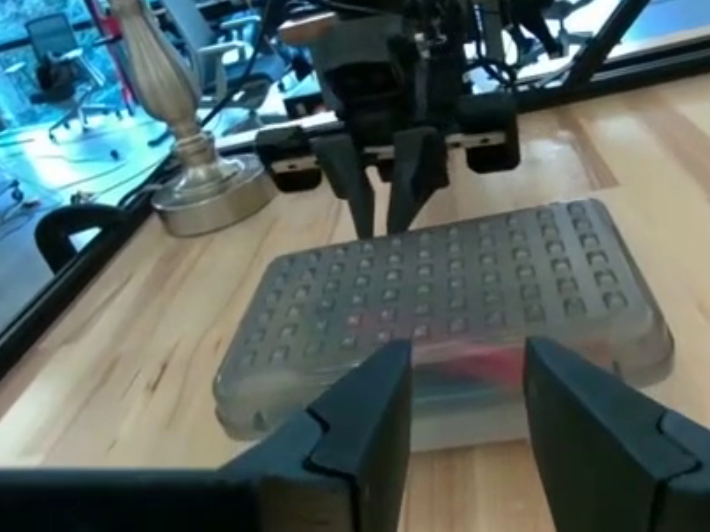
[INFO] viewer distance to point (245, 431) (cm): 26.0
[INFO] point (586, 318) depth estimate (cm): 22.6
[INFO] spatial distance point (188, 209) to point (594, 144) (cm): 39.8
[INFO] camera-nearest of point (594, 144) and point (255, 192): point (594, 144)
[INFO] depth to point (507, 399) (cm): 23.0
